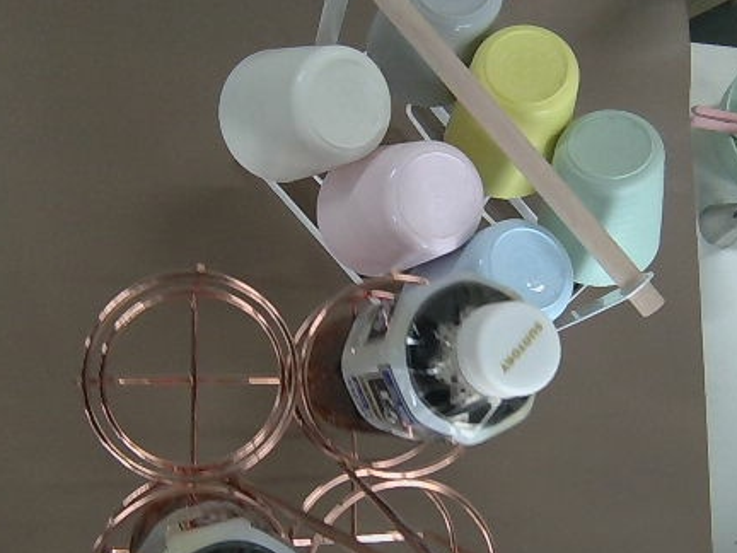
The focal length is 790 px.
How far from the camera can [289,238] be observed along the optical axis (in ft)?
1.795

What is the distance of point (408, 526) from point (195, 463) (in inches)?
5.65

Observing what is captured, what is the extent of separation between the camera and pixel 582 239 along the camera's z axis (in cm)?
40.4

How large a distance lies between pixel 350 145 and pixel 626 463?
31.1 centimetres

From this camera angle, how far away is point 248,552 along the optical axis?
29.6 cm

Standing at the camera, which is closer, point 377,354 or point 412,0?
point 377,354

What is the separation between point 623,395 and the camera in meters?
0.561

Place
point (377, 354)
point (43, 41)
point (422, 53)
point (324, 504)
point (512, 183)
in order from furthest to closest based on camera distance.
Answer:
point (43, 41) → point (324, 504) → point (512, 183) → point (422, 53) → point (377, 354)

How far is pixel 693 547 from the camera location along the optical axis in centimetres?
54.5

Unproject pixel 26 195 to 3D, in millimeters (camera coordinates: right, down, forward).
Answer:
(-221, -52, 524)

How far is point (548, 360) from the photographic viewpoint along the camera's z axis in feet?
0.970

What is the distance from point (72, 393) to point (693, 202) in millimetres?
465

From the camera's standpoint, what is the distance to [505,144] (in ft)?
1.334

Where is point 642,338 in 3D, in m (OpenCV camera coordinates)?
(0.200, 0.045, 0.573)

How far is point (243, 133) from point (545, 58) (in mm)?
165

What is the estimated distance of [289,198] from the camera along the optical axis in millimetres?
549

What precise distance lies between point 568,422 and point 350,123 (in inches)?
10.82

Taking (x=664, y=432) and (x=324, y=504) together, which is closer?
(x=324, y=504)

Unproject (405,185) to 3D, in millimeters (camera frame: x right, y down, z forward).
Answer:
(18, -45, 396)

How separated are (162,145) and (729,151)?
47.5 centimetres

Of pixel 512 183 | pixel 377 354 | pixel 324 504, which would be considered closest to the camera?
pixel 377 354

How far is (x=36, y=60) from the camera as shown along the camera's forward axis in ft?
1.786

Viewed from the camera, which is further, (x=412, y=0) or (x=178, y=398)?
(x=178, y=398)
